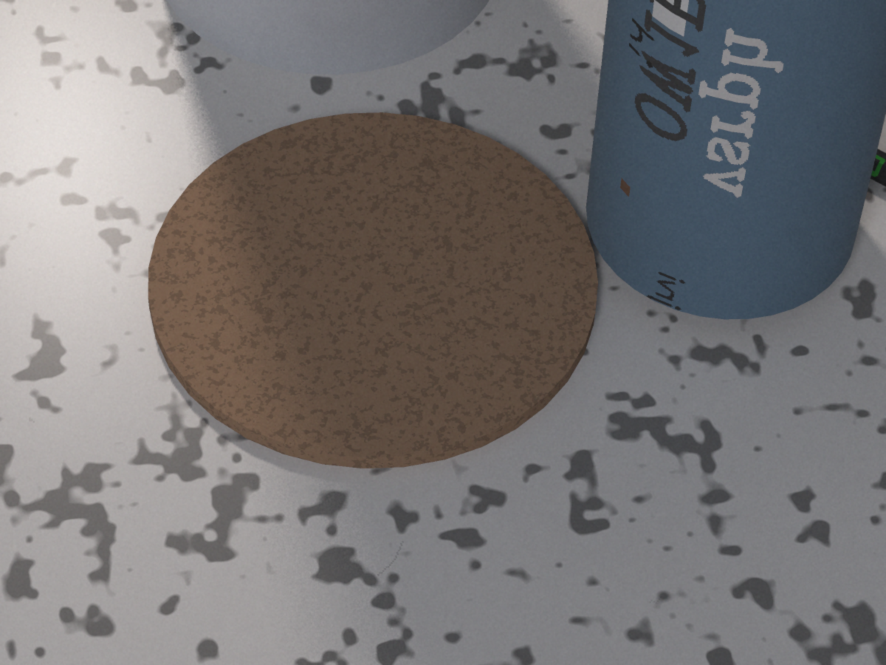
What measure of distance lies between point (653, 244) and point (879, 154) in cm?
7.3

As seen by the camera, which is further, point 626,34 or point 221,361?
point 221,361

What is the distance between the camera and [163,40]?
0.586 metres

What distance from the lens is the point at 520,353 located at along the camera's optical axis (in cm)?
52.3

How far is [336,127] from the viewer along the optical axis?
564 mm

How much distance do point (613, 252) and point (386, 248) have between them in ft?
0.169

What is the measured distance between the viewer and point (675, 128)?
488mm

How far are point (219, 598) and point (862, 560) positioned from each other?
132 mm

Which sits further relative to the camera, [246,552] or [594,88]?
[594,88]

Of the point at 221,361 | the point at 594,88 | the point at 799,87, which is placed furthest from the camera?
the point at 594,88

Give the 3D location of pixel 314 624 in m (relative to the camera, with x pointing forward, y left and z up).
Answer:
(0.483, 0.026, -0.059)

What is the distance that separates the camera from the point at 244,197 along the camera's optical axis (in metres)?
0.549

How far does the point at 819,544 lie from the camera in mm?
498

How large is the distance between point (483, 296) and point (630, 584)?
7.8 cm

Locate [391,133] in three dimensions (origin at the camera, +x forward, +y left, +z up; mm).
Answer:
(563, 12, 47)

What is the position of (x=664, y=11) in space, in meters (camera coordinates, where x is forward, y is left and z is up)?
(0.468, -0.043, 0.063)

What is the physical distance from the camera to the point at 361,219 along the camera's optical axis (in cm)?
54.6

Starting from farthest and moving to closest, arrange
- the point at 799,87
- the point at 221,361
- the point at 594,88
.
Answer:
the point at 594,88, the point at 221,361, the point at 799,87

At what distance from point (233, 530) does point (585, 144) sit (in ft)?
0.444

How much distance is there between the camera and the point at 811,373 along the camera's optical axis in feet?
1.727

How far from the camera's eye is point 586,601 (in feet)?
1.601

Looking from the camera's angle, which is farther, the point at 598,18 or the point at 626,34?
the point at 598,18

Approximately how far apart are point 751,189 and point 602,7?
0.118 m
